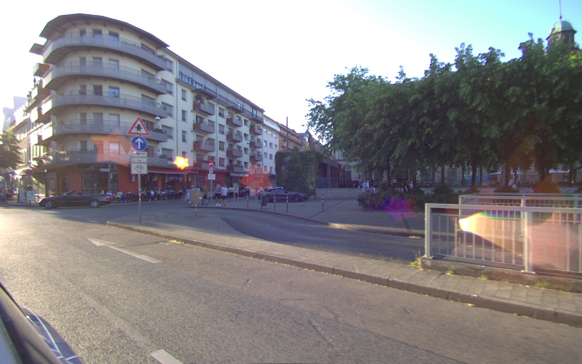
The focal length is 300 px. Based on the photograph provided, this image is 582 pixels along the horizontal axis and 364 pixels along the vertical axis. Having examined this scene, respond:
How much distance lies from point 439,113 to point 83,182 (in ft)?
110

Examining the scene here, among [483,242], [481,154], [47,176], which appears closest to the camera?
[483,242]

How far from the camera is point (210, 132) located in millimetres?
45975

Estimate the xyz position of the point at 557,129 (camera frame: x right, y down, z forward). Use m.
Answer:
(11.47, -2.12, 12.81)

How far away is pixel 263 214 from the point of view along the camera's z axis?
17.6 m

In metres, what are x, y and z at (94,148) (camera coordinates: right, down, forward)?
(-19.93, -3.27, 31.38)

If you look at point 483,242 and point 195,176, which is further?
point 195,176

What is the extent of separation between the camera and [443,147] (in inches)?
533

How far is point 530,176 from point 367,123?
2297 inches

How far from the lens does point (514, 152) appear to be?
1327 cm

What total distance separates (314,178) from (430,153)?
55.9 feet

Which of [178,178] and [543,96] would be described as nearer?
[543,96]

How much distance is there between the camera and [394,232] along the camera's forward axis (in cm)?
934

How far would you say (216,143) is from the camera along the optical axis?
5020 centimetres

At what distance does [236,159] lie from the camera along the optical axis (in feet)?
188

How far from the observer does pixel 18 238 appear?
9.00 metres

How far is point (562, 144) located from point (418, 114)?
552cm

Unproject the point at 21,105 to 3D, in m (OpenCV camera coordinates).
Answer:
(-58.90, -16.35, 67.19)

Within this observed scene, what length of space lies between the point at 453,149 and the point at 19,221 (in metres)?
20.2

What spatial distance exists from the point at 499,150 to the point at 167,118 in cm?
3536

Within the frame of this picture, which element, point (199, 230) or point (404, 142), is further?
point (404, 142)

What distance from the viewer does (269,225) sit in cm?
1184

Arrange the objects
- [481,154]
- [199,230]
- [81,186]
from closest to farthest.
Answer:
[199,230], [481,154], [81,186]
